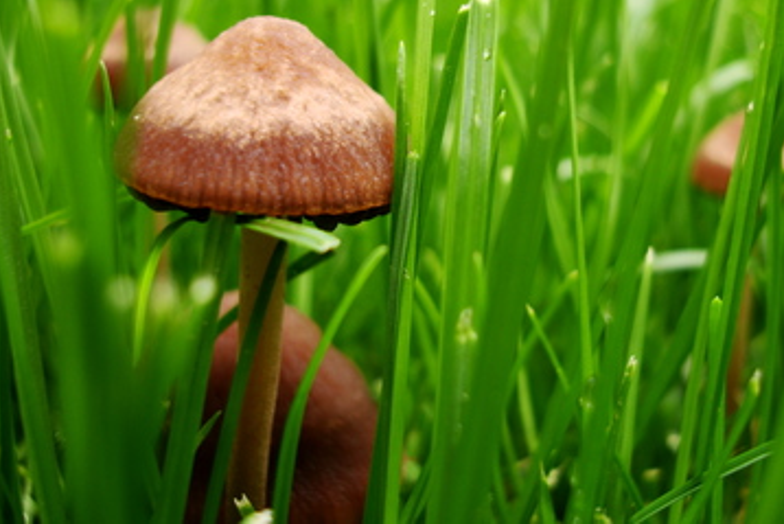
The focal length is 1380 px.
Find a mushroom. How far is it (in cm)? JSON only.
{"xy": [261, 167], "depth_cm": 10.0}
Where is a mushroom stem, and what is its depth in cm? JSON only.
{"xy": [259, 376], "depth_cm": 11.0}
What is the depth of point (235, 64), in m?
0.105
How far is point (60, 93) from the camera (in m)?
0.074
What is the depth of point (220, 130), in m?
0.101
